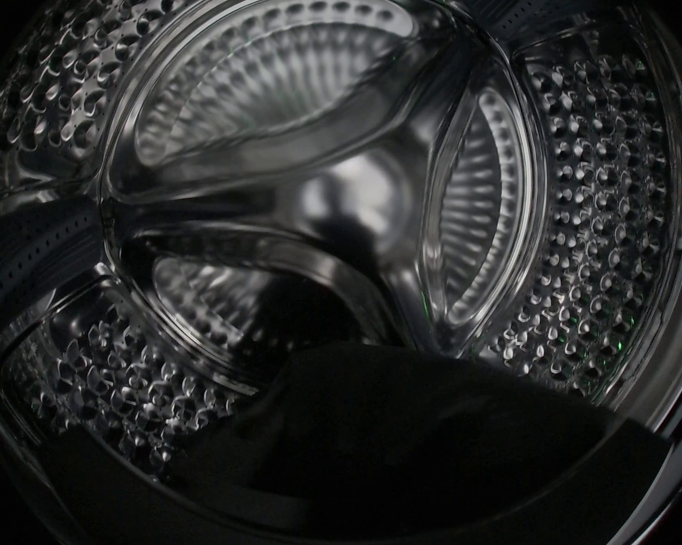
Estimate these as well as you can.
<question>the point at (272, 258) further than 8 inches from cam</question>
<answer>No</answer>
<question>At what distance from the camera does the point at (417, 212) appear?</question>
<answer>Along the camera's viewing axis, the point at (417, 212) is 146 millimetres out.</answer>
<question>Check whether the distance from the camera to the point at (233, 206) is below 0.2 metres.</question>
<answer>Yes</answer>
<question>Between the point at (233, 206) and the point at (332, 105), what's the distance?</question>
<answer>The real-world distance between the point at (233, 206) and the point at (332, 105) is approximately 103 millimetres.</answer>
